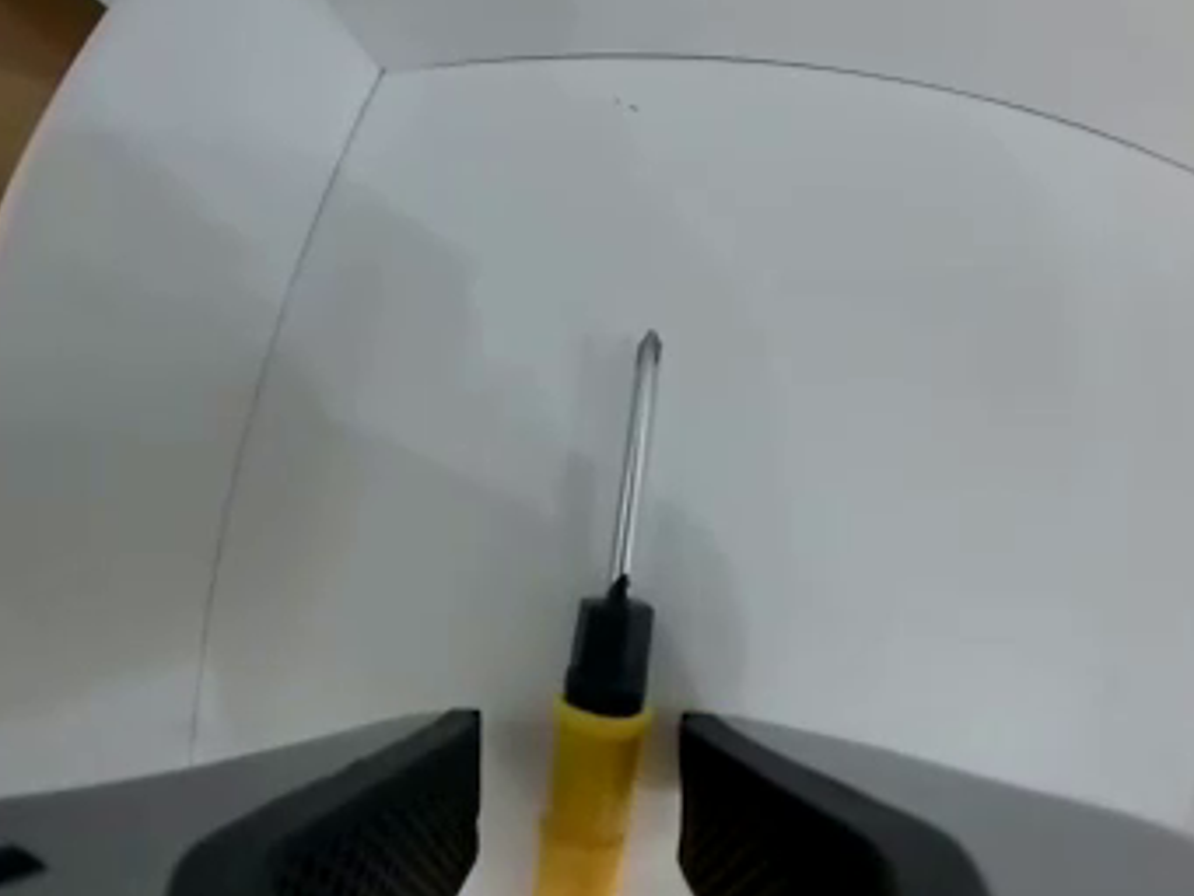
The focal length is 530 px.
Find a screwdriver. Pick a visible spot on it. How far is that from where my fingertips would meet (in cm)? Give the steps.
Where the fingertips would meet: at (541, 699), depth ≈ 10.7 cm
Screwdriver: at (604, 719), depth ≈ 10.4 cm
Forward = object depth - fingertip depth = 10.4 - 10.7 = -0.3 cm
Right of the fingertips ≈ 1.3 cm
Down from the fingertips ≈ 0.3 cm
Straight-line distance = sqrt(forward^2 + right^2 + down^2) = sqrt((-0.3)^2 + 1.3^2 + 0.3^2) = 1.4 cm
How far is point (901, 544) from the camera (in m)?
0.094
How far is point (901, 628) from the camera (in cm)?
9.2
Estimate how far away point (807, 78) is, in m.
0.109
